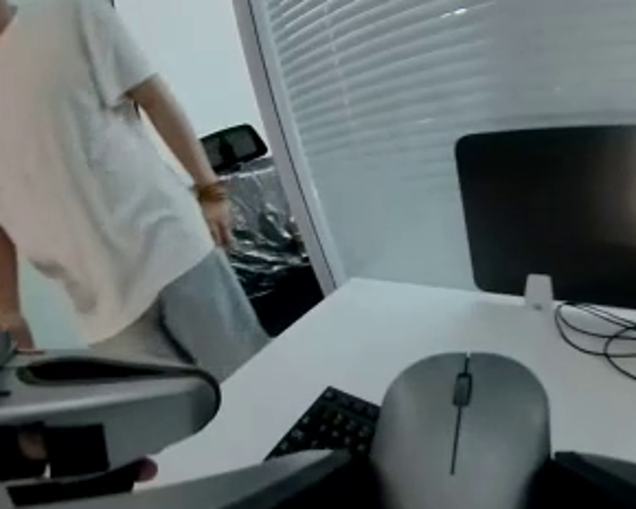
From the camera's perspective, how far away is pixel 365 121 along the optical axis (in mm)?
549

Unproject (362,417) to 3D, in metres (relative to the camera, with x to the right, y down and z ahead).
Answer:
(0.040, 0.174, 0.331)

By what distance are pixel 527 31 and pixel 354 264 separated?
0.540 m

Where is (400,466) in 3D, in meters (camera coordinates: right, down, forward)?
(0.020, 0.060, 0.081)

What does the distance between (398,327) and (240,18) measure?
665 millimetres

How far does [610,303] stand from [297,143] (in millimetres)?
638

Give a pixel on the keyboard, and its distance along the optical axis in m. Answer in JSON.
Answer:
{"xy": [314, 422], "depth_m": 0.353}

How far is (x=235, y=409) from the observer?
1.529 feet

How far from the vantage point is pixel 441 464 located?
0.075m

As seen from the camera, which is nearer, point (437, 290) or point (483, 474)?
point (483, 474)

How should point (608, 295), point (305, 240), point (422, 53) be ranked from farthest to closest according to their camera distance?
point (305, 240), point (422, 53), point (608, 295)

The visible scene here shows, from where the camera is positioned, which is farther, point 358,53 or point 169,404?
point 358,53

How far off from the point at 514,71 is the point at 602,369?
15.05 inches

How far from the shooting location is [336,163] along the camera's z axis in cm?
64.2

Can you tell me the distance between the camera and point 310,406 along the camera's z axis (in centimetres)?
38.3

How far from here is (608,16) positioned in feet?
0.744

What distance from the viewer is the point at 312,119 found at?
25.28 inches

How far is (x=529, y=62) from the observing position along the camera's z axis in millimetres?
317

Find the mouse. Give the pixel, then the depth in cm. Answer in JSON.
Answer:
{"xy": [452, 396], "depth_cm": 9.1}
